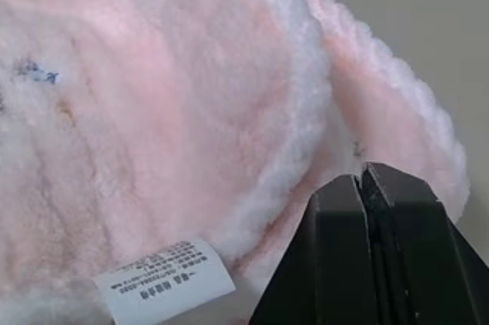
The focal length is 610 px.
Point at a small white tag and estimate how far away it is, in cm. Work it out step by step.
Position in the image: (148, 292)
Edges: (109, 308), (220, 261)
Size in the image = √((220 - 109)² + (308 - 261)²) = 121 px
True size ≈ 2.2 cm
Distance from the camera = focal length · true size / size in the image = 610 · 2.2 / 121 = 11.1 cm
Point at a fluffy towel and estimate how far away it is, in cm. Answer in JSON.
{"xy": [138, 93], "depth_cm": 17.2}
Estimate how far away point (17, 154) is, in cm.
14.2
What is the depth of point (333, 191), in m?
0.082
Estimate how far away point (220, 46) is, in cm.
15.9
